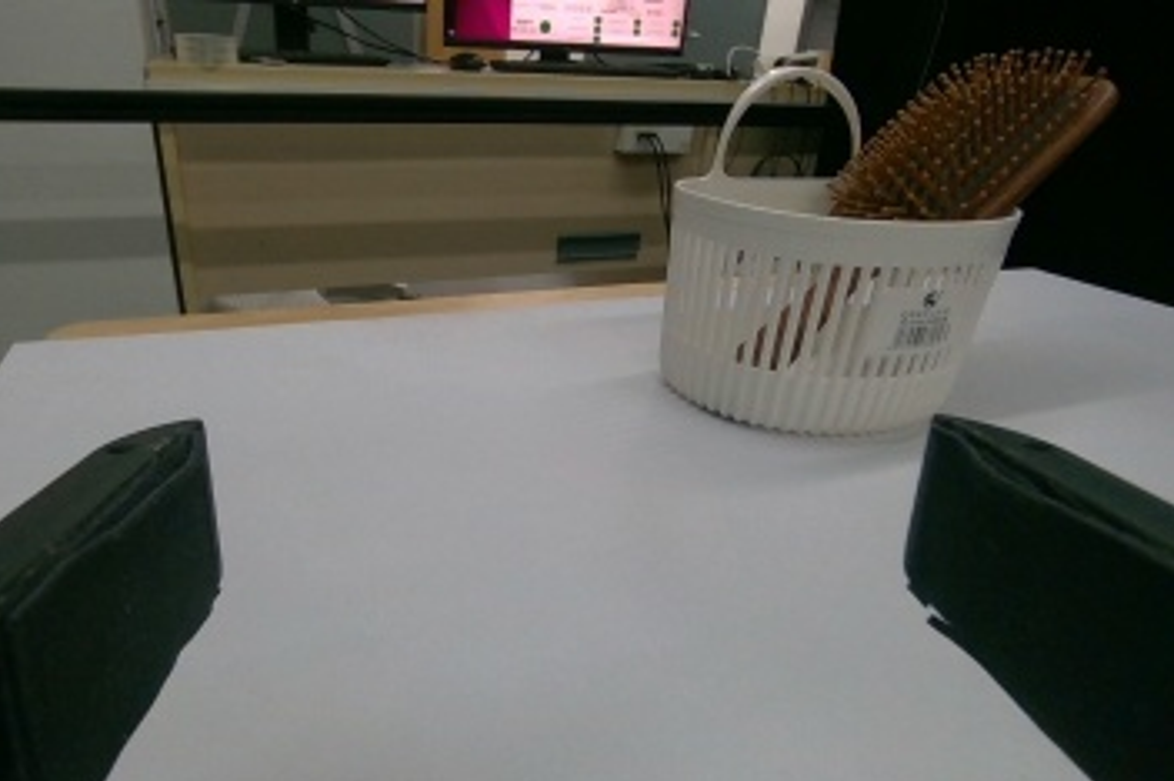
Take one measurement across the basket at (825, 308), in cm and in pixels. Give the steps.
Real span ≈ 14.3 cm
Opposite edges: (676, 203), (971, 327)
Span in pixels = sqrt((971 - 676)^2 + (327 - 203)^2) = 320 px
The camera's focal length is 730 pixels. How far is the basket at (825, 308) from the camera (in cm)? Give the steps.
Depth = focal length * real span / span in pixels = 730 * 14.3 / 320 = 32.6 cm
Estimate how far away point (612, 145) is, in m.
1.572
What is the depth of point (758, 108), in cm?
134.7
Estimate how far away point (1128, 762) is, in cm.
6.5
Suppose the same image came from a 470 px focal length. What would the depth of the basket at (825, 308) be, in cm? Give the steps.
Depth = focal length * real span / span in pixels = 470 * 14.3 / 320 = 21.0 cm
